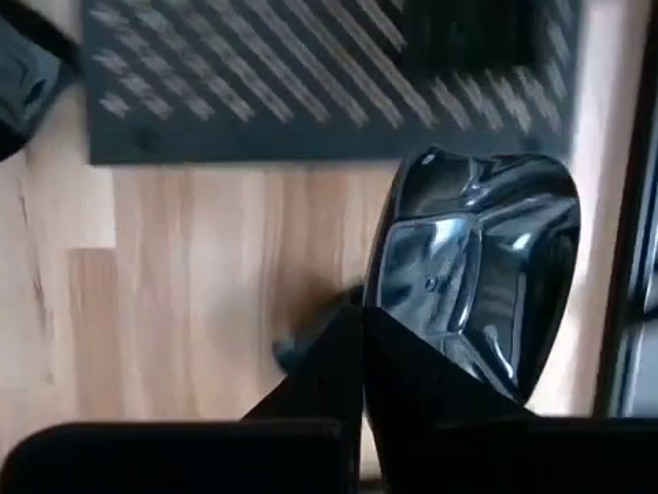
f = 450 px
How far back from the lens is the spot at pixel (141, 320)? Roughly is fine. approximately 32 centimeters
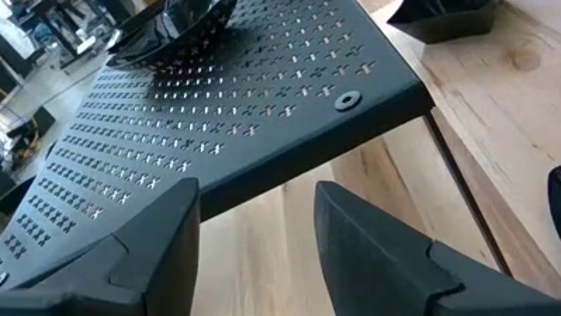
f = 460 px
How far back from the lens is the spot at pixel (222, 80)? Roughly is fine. approximately 24 centimeters
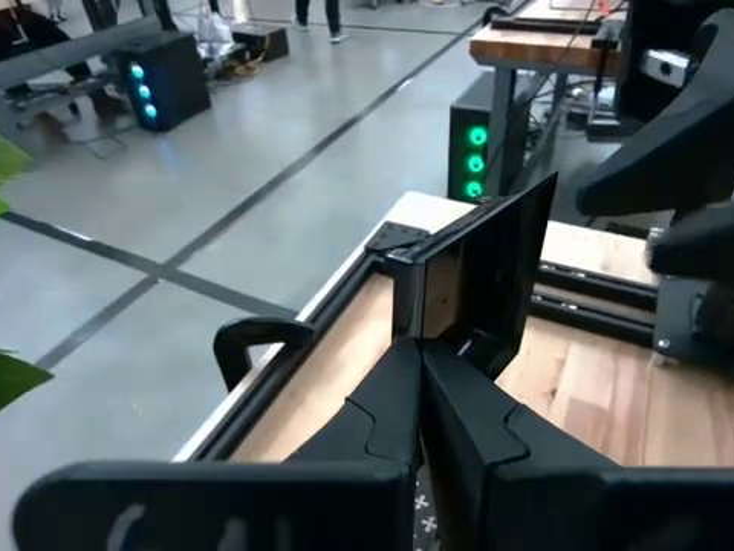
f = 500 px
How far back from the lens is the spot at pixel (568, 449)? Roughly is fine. approximately 6 centimeters
